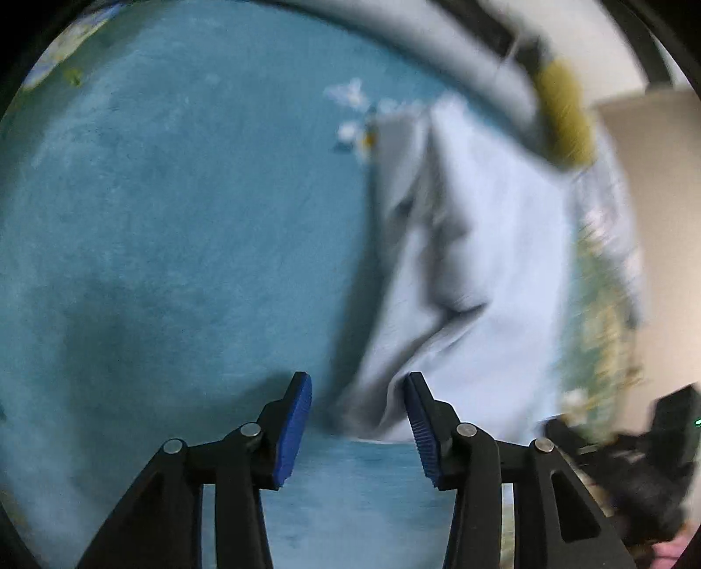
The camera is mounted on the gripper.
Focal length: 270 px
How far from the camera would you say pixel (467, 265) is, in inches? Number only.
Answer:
4.3
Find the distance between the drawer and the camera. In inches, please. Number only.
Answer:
drawer not found
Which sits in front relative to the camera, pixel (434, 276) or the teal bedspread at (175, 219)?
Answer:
teal bedspread at (175, 219)
